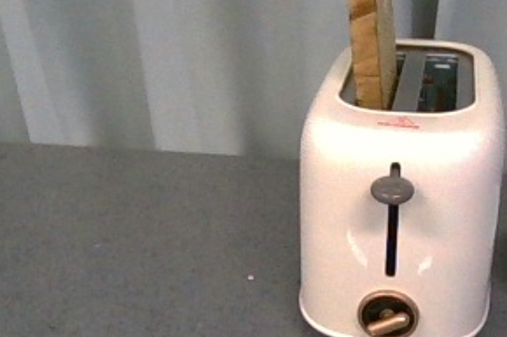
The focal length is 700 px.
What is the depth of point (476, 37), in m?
0.659
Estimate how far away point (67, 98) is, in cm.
75.2
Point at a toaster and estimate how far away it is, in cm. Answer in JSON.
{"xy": [401, 180], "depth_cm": 38.4}
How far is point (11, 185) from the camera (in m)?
0.703
